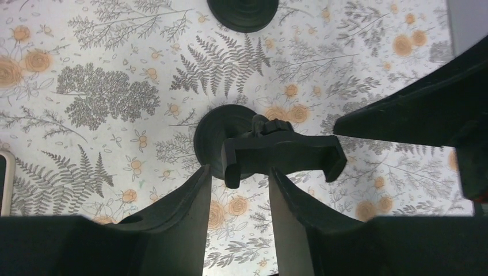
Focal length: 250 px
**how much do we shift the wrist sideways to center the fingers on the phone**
left by 288 mm

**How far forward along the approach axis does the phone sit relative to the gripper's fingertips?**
92 mm

